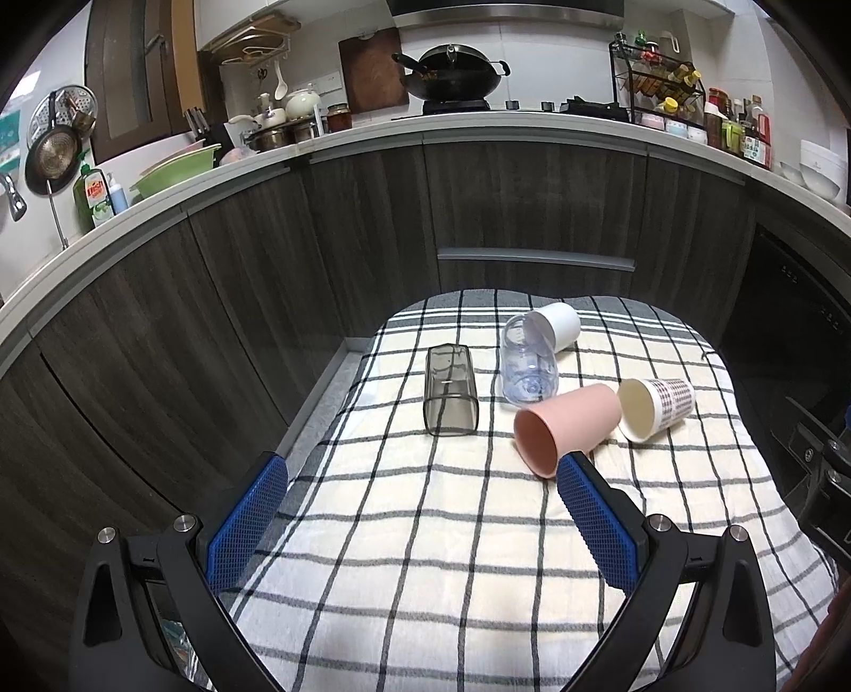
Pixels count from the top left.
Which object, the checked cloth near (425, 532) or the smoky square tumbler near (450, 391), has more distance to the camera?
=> smoky square tumbler
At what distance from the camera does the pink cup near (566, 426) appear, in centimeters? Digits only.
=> 26.9
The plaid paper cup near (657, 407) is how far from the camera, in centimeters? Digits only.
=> 26.8
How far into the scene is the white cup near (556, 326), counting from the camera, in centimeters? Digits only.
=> 39.4
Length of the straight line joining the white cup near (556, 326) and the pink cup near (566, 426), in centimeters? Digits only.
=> 16.8
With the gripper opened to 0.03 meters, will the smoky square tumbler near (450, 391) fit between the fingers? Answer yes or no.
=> No
